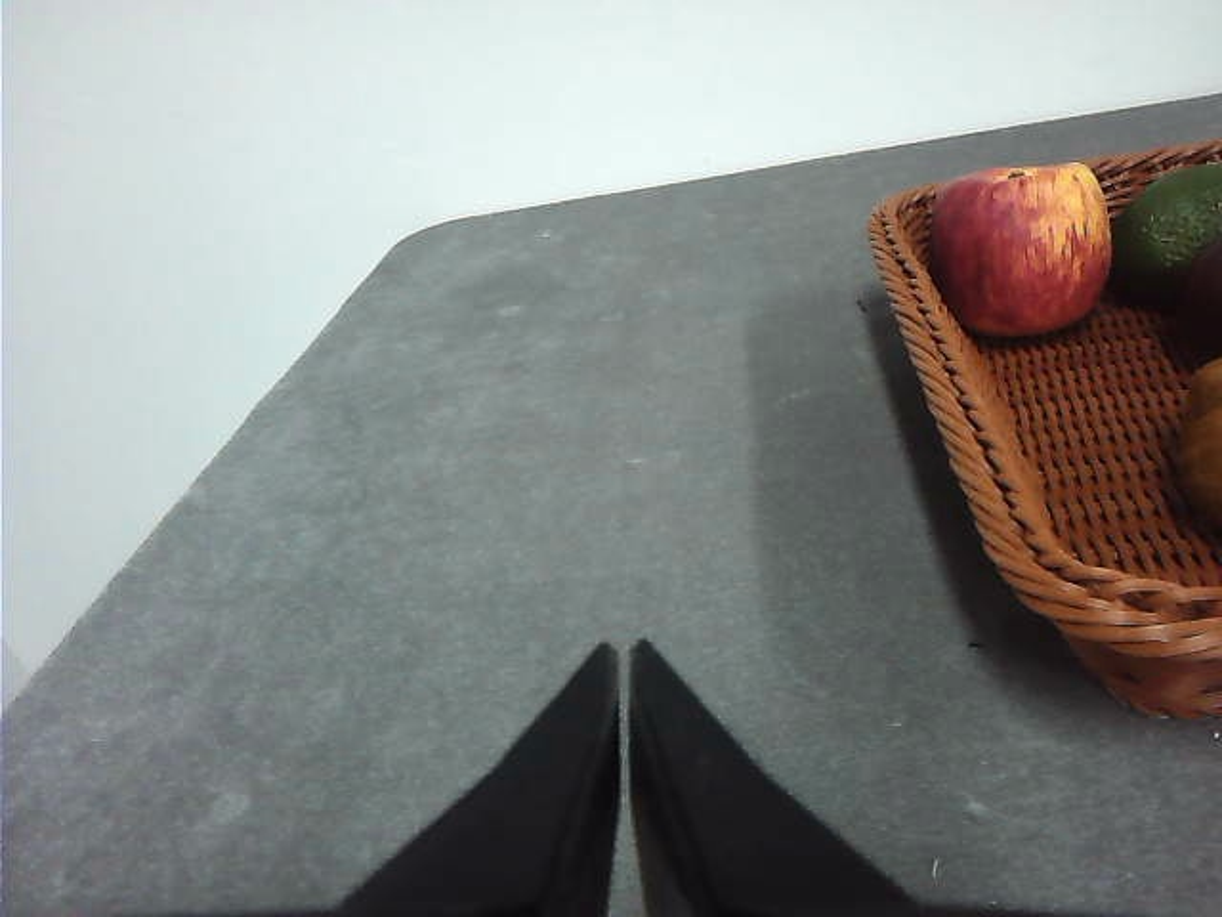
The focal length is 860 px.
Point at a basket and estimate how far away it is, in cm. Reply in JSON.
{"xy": [1058, 425], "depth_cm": 32.5}
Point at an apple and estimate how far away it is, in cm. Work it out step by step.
Pixel: (1020, 234)
Edges: (1015, 169), (1027, 332)
Size in the image = √((1027 − 1015)² + (332 − 169)²) = 163 px
Physical size ≈ 6.6 cm
Distance = focal length × physical size / size in the image = 860 × 6.6 / 163 = 34.8 cm
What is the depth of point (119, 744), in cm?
29.5
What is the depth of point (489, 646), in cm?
29.9
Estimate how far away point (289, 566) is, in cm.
36.2
